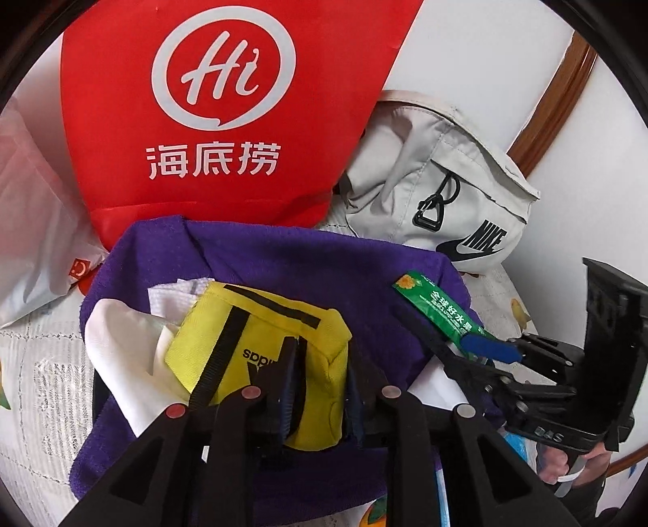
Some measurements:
Operator: Give the depth of pixel (243, 281) relative to the camera. Answer in centimeters. Just the number.
Robot: 19.8
Operator: Tell me the distance between the camera and pixel (383, 252). Answer in centimeters. Just the number.
Robot: 24.1
Operator: Looking at this photo, what's the depth of pixel (303, 343)? Answer in centimeters. Just the number.
Robot: 11.1
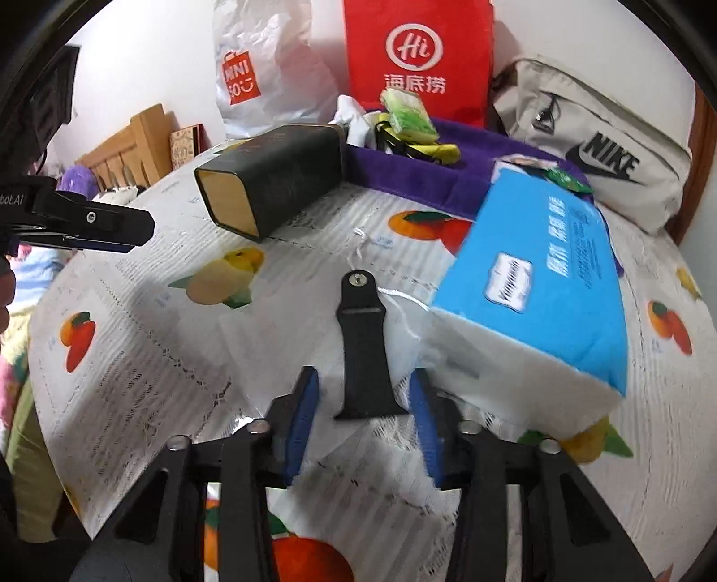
Operator: Give the depth of pixel (313, 142) relative to the camera. Answer in centimeters. Just the number.
Robot: 20.0
Operator: Tell me the distance between the camera and pixel (209, 363). Answer in centimeters. Just the number.
Robot: 13.5
Operator: Looking at this photo, what's the depth of pixel (591, 331)? Answer in centimeters. Just the number.
Robot: 7.6
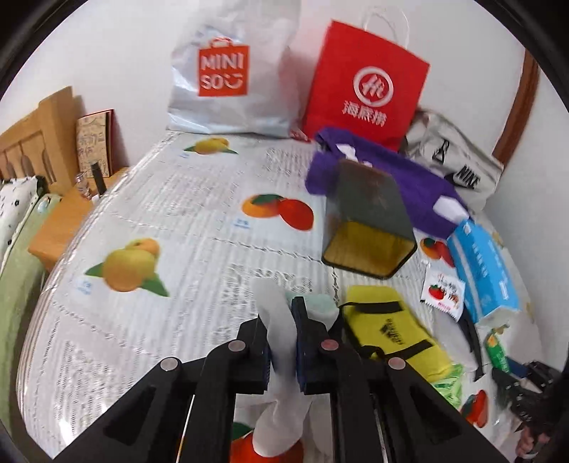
Operator: Give the depth of pixel (389, 181) relative to the camera. Answer in centimeters. Just the number.
Robot: 22.9
Operator: Tell me the distance between the camera and pixel (331, 276). Answer in centimeters. Just the number.
Robot: 20.4
Operator: Looking at this photo, what's the depth of pixel (423, 285)? Answer in centimeters. Just the number.
Robot: 21.8
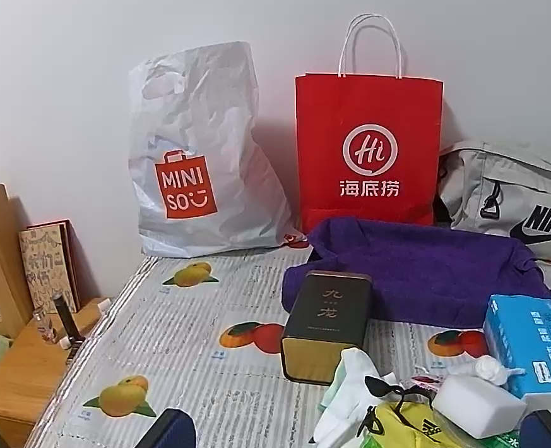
Operator: Give the depth of pixel (473, 289) relative to the camera. Answer in centimeters. Just the number.
Robot: 48.2
Operator: Tell me the distance between the camera and pixel (314, 397). Answer in centimeters. Just the number.
Robot: 35.4
Operator: Looking at this photo, what's the depth of pixel (248, 174)? Answer in centimeters. Just the number.
Robot: 56.8
